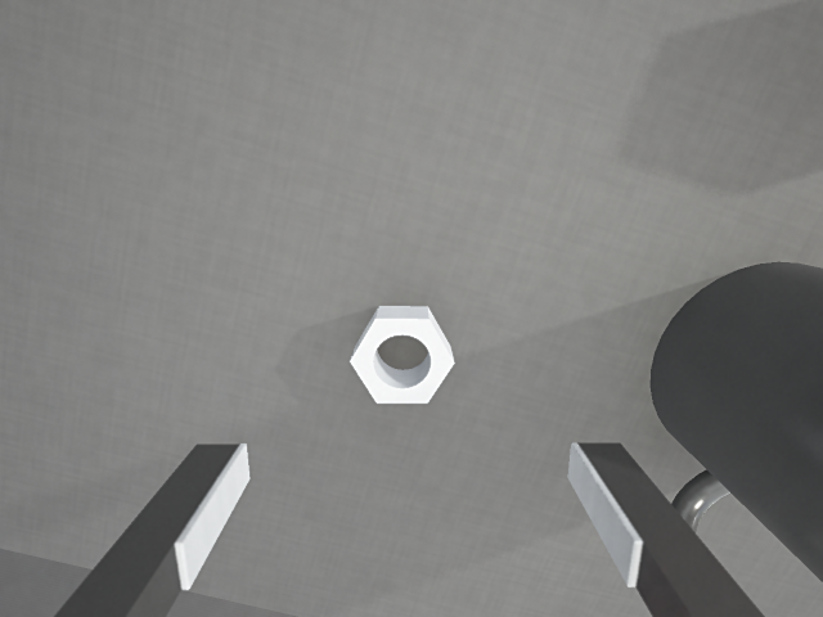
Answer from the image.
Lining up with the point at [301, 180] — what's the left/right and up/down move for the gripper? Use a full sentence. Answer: The in-plane displacement between the gripper axis and the point at [301, 180] amounts to 3.8 cm to the left and 6.9 cm up.
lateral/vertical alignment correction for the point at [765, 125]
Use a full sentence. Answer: Aligning the claw with the point at [765, 125] in the gripper frame takes 12.3 cm to the right and 8.7 cm up.
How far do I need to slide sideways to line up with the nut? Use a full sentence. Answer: The side offset from the fingertips to the nut works out to 0.4 cm to the left.
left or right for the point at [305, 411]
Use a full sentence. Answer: The side of the gripper that the point at [305, 411] is on is the left.
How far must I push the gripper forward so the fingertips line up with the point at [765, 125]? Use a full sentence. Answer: For the fingertips to be even with the point at [765, 125], the arm must advance 6.6 cm.
